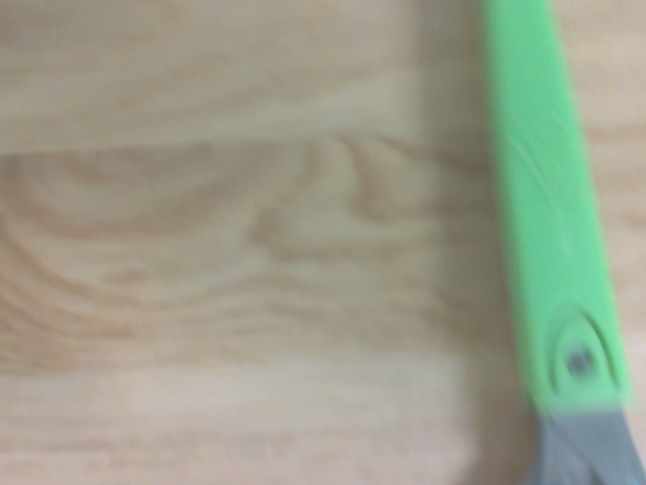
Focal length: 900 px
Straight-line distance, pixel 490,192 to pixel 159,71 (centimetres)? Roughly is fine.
roughly 8 centimetres
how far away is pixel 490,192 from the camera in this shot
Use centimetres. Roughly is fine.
roughly 21 centimetres
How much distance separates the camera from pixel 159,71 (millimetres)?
roughly 214 millimetres
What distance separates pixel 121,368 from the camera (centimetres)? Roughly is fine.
roughly 21 centimetres
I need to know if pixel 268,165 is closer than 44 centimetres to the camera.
yes
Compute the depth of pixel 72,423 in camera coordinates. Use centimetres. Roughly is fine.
roughly 21 centimetres
